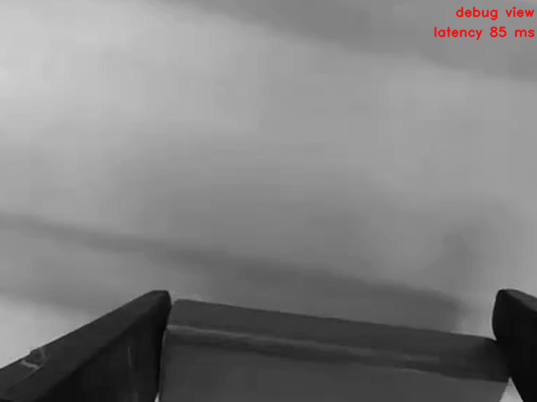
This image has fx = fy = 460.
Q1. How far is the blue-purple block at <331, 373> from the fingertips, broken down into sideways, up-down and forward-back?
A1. left by 0.4 cm, down by 0.6 cm and back by 1.4 cm

